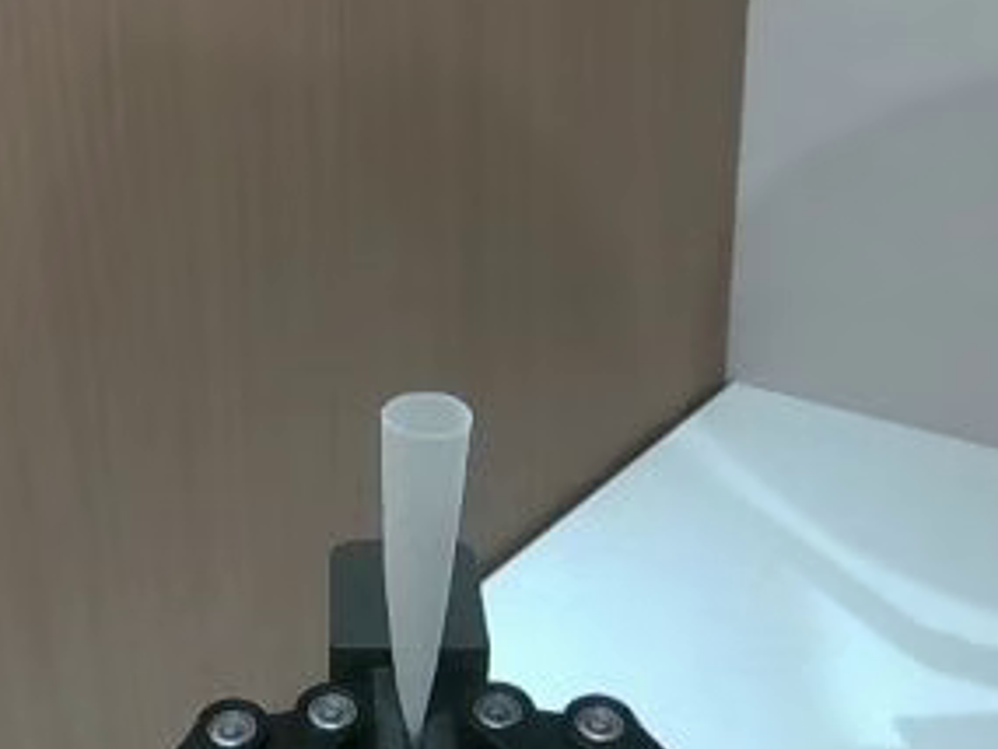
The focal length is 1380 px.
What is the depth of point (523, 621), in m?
0.65
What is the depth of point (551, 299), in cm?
67.9
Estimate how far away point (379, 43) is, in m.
0.53
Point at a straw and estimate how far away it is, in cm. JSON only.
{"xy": [425, 523], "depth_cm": 15.6}
